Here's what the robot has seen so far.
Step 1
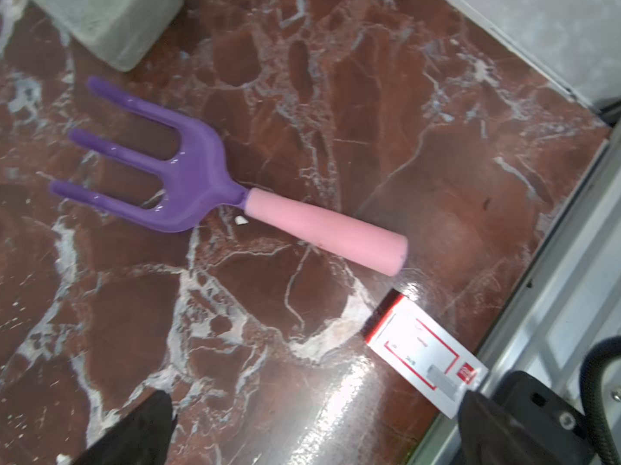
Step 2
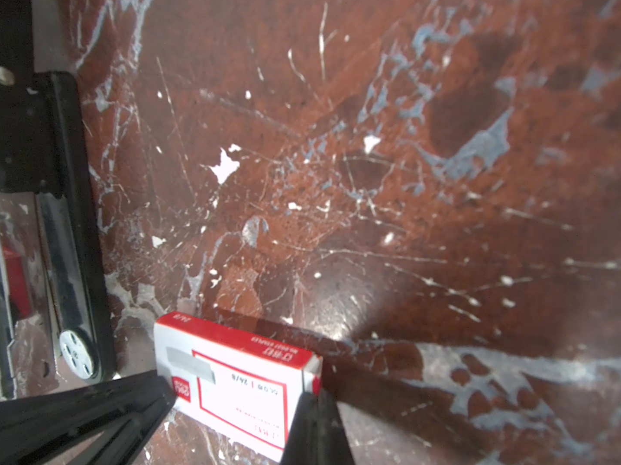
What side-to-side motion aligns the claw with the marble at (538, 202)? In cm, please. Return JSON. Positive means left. {"left_cm": -5.2}
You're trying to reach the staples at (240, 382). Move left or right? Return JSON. {"answer": "left"}
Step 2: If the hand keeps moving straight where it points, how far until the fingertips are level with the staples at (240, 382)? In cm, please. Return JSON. {"answer_cm": 1.0}
